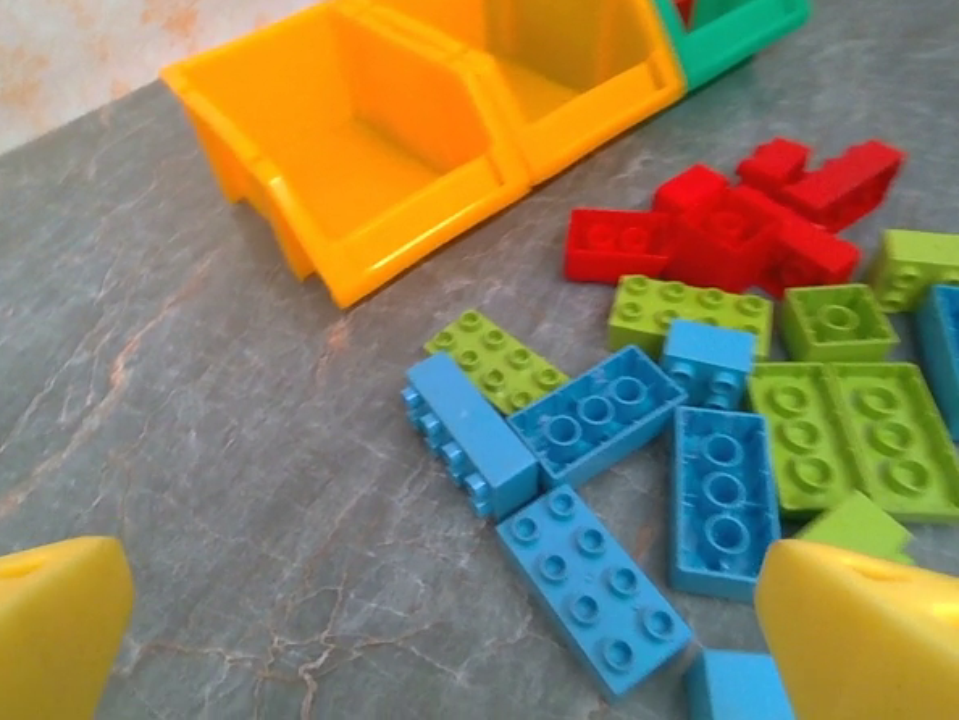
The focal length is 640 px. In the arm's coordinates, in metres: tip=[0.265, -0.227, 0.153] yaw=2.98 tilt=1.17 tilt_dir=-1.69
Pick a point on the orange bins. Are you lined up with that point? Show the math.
Orange bins: pixel (409, 246)
Spot straight below the gripper: below the picture
Error right in the picture ≈ -0.027 m
Error up in the picture ≈ 0.198 m
Picture right, in the arm's axes = (cos(yaw), sin(yaw)) = (cos(2.98), sin(2.98)) = (-0.987, 0.161)
Picture up, in the arm's axes = (-sin(yaw), cos(yaw)) = (-0.161, -0.987)
Move = error right · picture right + error up · picture up = -0.027 · (-0.987, 0.161) + 0.198 · (-0.161, -0.987) = (-0.005, -0.200) m
Target = tip + move = (0.265, -0.227) + (-0.005, -0.200) = (0.260, -0.427) m
Length of the move = √((-0.005)² + (-0.200)²) = 0.200 m
Lined up (within 0.02 m)? 0.200 ≥ 0.02, so no
